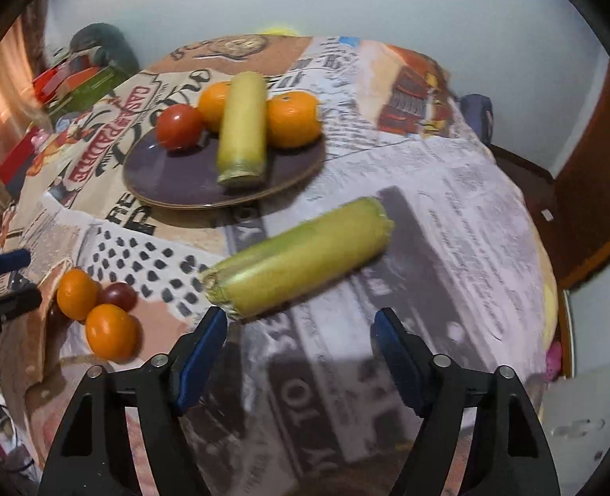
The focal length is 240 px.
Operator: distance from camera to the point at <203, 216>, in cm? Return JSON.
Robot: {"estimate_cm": 16.9}
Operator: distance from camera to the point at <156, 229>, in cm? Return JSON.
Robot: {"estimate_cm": 16.4}
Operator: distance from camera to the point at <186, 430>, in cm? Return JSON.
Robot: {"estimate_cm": 9.4}
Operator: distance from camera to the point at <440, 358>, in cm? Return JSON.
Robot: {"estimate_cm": 7.0}
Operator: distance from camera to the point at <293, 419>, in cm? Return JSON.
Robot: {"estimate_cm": 10.6}
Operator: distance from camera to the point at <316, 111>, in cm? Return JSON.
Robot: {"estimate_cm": 18.8}
